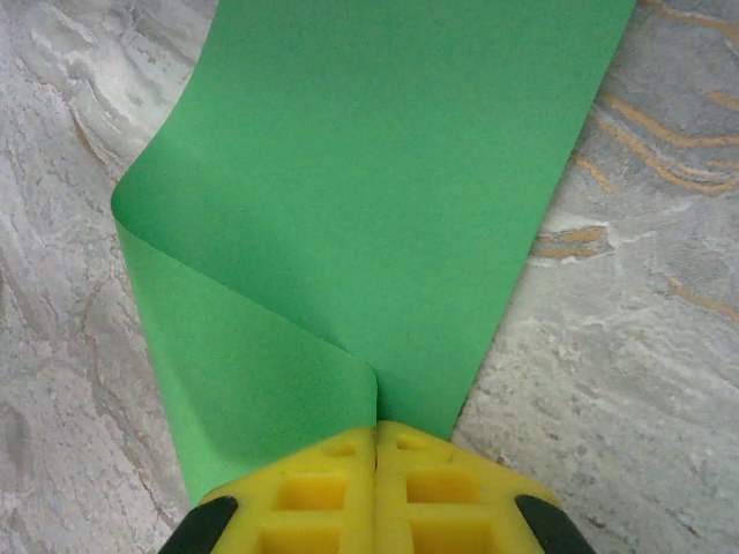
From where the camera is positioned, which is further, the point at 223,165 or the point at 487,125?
the point at 223,165

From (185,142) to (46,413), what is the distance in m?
0.100

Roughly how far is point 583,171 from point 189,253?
0.096 metres

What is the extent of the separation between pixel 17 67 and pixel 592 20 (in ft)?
0.589

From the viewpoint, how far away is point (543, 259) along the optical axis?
3.34 inches

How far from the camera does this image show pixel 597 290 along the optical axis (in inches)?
3.19

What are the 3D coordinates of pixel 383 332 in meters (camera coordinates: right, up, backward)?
(0.003, -0.012, -0.096)

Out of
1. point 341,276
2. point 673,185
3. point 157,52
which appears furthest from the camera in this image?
point 157,52

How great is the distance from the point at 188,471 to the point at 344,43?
11.1 cm

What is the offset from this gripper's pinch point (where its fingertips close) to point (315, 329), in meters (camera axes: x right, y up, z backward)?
(-0.014, 0.024, -0.009)

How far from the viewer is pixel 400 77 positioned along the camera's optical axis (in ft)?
0.312

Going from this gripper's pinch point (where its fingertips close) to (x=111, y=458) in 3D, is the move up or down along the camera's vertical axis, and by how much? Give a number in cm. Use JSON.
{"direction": "down", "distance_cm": 1.8}

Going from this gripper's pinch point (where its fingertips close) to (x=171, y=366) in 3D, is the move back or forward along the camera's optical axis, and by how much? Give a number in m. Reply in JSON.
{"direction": "forward", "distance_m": 0.024}

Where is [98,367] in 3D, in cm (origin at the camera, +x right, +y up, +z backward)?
(-8.2, -2.7, -13.4)

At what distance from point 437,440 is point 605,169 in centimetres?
5.8

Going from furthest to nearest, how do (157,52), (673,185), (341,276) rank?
1. (157,52)
2. (341,276)
3. (673,185)

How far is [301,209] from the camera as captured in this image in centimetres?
10.5

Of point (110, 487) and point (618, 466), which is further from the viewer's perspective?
point (110, 487)

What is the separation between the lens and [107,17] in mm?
136

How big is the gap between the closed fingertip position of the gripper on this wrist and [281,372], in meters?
0.028

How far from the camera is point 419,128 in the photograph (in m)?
0.093

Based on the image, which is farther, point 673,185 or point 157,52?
point 157,52

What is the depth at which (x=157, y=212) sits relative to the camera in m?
0.125

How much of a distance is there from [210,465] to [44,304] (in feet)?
0.277

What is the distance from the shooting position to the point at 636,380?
78 mm

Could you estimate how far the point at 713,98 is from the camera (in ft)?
0.245

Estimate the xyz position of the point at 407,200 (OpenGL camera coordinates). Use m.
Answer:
(0.007, 0.016, -0.094)
